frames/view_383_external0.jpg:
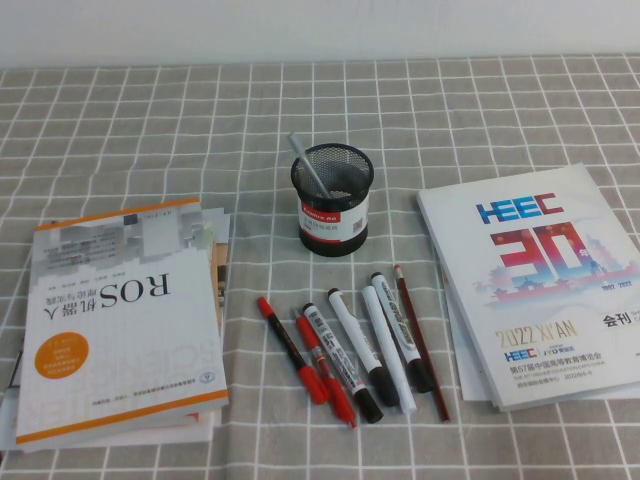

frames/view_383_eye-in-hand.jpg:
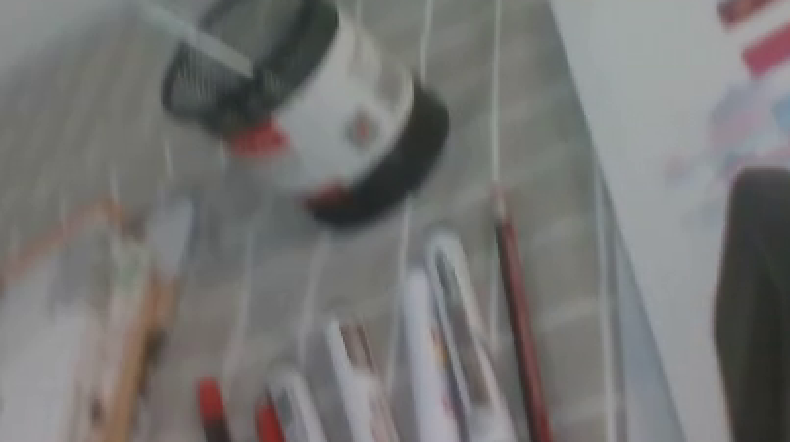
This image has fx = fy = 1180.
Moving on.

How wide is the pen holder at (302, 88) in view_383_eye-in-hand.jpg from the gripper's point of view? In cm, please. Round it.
8
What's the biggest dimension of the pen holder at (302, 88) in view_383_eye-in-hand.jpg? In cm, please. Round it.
12
